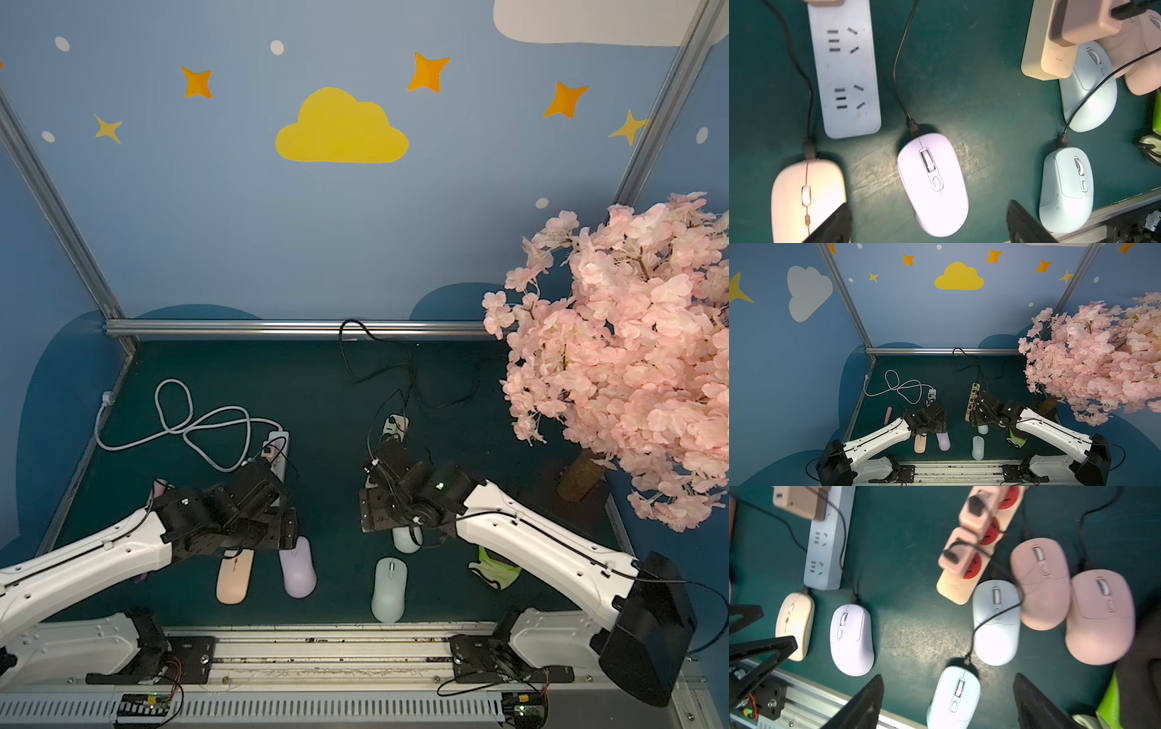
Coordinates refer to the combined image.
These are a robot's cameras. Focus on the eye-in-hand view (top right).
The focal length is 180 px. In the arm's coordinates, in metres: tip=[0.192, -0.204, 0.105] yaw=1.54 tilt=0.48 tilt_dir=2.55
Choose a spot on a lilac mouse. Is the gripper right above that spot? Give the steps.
Lilac mouse: pixel (933, 184)
Going straight down, the gripper lands at: (907, 156)
Offset right in the picture ≈ 0.022 m
Offset up in the picture ≈ -0.024 m
Picture right, in the arm's axes = (cos(yaw), sin(yaw)) = (cos(1.54), sin(1.54)) = (0.031, 1.000)
Picture up, in the arm's axes = (-sin(yaw), cos(yaw)) = (-1.000, 0.031)
Move = offset right · picture right + offset up · picture up = 0.022 · (0.031, 1.000) + (-0.024) · (-1.000, 0.031) = (0.025, 0.021) m
Target = tip + move = (0.192, -0.204) + (0.025, 0.021) = (0.217, -0.183) m
Length of the move = √(0.025² + 0.021²) = 0.033 m
Lined up (within 0.02 m)? 0.033 ≥ 0.02, so no
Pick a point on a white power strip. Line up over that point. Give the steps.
White power strip: pixel (845, 69)
Going straight down, the gripper lands at: (907, 156)
Offset right in the picture ≈ -0.050 m
Offset up in the picture ≈ 0.072 m
Picture right, in the arm's axes = (cos(yaw), sin(yaw)) = (cos(1.54), sin(1.54)) = (0.031, 1.000)
Picture up, in the arm's axes = (-sin(yaw), cos(yaw)) = (-1.000, 0.031)
Move = offset right · picture right + offset up · picture up = -0.050 · (0.031, 1.000) + 0.072 · (-1.000, 0.031) = (-0.074, -0.048) m
Target = tip + move = (0.192, -0.204) + (-0.074, -0.048) = (0.118, -0.252) m
Length of the move = √((-0.074)² + (-0.048)²) = 0.088 m
Lined up already (within 0.02 m)? 0.088 ≥ 0.02, so no
